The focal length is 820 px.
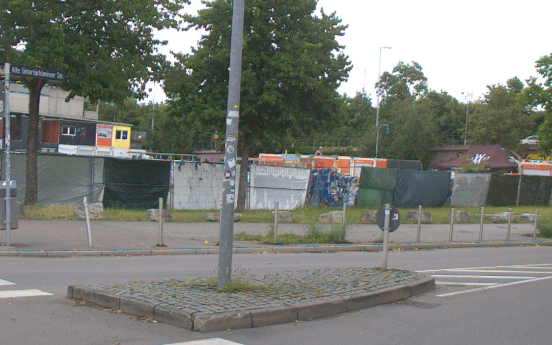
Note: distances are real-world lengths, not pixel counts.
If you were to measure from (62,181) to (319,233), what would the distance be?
11892 millimetres

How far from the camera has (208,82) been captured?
91.2 ft

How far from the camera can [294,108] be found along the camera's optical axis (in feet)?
90.3

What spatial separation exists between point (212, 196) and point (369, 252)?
14.1 meters

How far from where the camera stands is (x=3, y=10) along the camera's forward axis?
816 inches

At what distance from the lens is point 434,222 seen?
32.1m

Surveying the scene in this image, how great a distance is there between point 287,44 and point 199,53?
177 inches

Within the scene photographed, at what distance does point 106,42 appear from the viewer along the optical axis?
955 inches

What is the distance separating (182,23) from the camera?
25.5m

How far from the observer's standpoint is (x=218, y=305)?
28.9ft

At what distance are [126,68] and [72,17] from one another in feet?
7.23

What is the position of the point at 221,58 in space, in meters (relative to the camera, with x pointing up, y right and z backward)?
(3.54, -1.78, -26.58)

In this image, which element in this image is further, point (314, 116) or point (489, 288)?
point (314, 116)

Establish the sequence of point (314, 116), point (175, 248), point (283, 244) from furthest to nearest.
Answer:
point (314, 116) → point (283, 244) → point (175, 248)

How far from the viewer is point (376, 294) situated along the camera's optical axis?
10.7m

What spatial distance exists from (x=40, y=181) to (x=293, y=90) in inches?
355

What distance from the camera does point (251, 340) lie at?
796cm

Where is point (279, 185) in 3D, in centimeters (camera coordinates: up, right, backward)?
(-54, 14, -3448)

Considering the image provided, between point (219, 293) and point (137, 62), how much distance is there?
1510 centimetres

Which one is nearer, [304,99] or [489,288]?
[489,288]

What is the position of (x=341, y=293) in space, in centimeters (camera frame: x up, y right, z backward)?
(-145, 82, -1046)

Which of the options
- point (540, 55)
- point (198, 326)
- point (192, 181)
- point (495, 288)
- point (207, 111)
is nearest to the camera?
point (198, 326)

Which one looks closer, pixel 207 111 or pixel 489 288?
pixel 489 288
